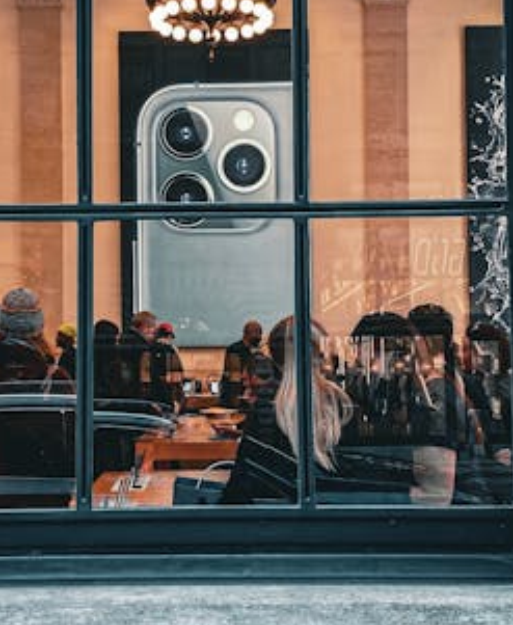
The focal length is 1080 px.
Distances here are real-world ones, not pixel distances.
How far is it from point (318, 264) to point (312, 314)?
22 centimetres

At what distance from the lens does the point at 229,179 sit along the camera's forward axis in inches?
180

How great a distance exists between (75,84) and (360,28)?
292cm

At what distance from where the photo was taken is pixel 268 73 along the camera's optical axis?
5013 millimetres

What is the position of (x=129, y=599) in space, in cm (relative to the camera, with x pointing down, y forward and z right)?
(95, 358, -42)

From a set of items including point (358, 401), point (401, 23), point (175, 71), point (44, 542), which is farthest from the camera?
point (401, 23)

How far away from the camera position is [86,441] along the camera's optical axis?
4.12m

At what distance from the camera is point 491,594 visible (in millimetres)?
3663

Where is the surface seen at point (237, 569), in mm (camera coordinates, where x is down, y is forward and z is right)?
(916, 3862, -69)

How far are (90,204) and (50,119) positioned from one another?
61 cm

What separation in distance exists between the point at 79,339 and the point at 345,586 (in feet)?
4.55

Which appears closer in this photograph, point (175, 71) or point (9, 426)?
point (9, 426)

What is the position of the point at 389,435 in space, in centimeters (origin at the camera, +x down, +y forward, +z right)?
(51, 458, 56)

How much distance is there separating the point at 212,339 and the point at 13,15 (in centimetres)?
207

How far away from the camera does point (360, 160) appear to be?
186 inches

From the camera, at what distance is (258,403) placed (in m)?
4.54

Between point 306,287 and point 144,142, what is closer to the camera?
point 306,287

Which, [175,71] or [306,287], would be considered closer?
[306,287]

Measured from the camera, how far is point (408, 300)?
537 centimetres

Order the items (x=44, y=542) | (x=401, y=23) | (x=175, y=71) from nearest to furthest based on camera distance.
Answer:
(x=44, y=542), (x=175, y=71), (x=401, y=23)

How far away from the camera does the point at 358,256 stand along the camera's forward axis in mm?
5087

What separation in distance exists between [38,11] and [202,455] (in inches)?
88.7

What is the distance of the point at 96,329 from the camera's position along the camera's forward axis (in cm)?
426
